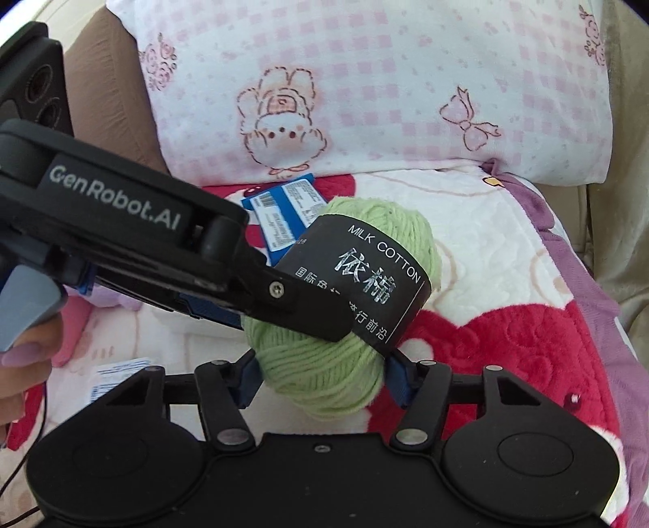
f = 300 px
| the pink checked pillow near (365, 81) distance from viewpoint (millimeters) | 267 |
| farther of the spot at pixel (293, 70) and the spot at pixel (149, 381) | spot at pixel (293, 70) |
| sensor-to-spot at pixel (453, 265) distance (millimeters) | 219 |
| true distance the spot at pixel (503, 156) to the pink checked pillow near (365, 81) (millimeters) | 180 |
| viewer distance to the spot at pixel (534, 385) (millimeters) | 140 |
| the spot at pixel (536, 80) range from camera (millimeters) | 213 |
